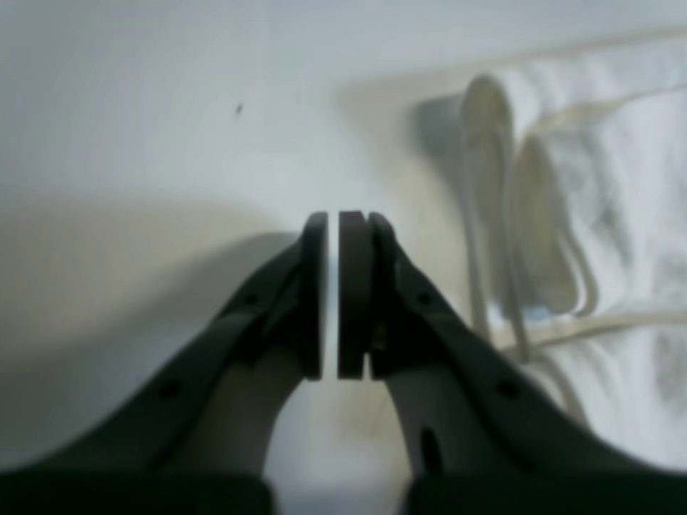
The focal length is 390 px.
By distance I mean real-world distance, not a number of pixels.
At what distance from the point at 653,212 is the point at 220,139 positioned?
14.7 centimetres

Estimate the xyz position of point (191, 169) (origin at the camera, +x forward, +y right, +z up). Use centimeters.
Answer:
(13.4, -5.2, 3.0)

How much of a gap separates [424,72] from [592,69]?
0.06 m

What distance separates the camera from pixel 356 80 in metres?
0.13

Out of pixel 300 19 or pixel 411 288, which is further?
pixel 300 19

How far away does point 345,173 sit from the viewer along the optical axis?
0.13 m

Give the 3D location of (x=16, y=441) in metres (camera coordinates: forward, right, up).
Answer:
(0.135, -0.116, -0.065)

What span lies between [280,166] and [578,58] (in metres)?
0.11

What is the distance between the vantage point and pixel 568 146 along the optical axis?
126 mm

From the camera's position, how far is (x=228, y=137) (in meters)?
0.13

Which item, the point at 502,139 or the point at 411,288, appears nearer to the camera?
the point at 411,288

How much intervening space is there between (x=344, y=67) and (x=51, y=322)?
13.5 centimetres

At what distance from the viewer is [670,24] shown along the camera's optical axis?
129 mm

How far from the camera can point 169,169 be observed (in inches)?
5.31

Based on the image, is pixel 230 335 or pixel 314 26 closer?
pixel 230 335

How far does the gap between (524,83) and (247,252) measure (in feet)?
0.35

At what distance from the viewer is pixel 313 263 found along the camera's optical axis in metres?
0.10

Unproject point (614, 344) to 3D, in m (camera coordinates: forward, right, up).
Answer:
(0.127, 0.089, -0.029)

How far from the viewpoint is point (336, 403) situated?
13.0 centimetres

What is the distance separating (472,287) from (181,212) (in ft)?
0.34

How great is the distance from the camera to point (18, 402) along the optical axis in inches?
5.33
